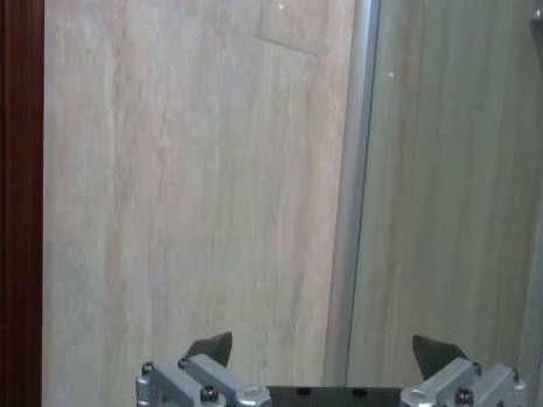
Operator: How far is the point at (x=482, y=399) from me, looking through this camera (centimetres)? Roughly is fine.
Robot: 12 cm
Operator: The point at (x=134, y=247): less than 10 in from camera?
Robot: No
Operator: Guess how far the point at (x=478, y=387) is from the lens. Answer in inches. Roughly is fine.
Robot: 5 in
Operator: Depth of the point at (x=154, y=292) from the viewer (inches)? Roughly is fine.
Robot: 24 in
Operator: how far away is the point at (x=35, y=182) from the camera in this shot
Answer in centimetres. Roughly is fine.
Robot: 51 cm
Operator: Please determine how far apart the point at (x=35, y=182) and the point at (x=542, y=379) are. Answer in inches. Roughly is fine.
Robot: 27 in
